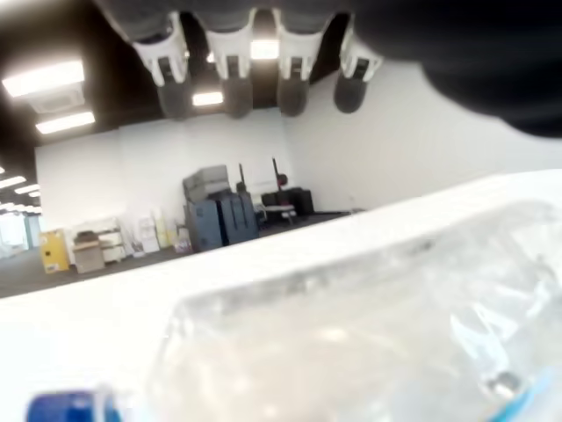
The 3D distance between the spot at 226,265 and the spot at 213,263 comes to 2.3 cm.
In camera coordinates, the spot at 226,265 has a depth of 47.2 cm.
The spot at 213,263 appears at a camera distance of 48.5 cm.
